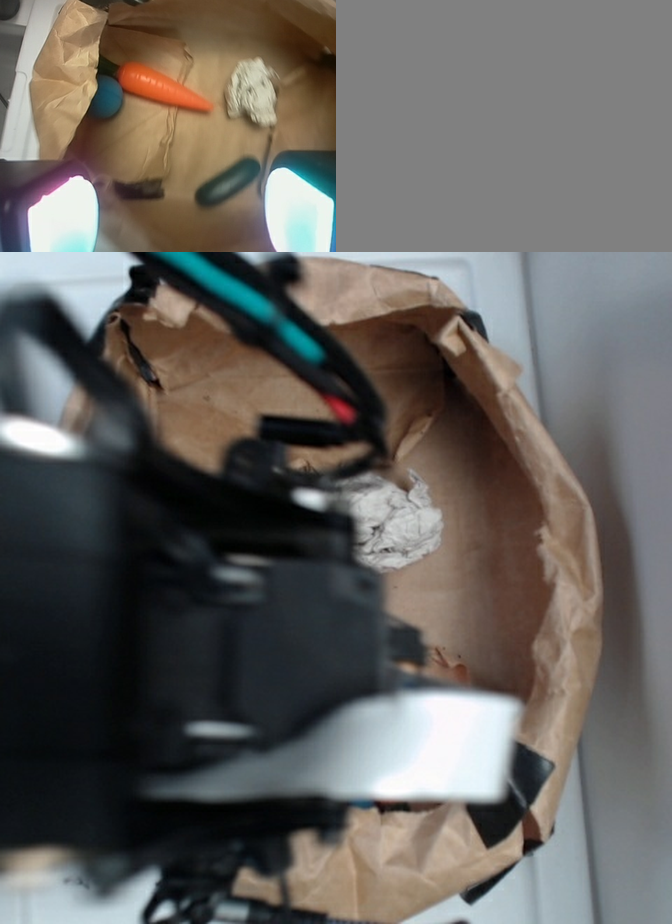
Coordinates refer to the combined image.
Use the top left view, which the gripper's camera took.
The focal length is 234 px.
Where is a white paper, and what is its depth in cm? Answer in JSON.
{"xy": [252, 91], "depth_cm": 21.4}
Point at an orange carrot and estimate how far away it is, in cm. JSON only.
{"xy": [162, 86], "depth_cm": 21.9}
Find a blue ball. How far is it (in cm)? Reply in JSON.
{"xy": [106, 98], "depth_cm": 20.2}
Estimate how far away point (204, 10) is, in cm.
23.0
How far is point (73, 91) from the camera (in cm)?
13.5
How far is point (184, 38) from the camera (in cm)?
24.8
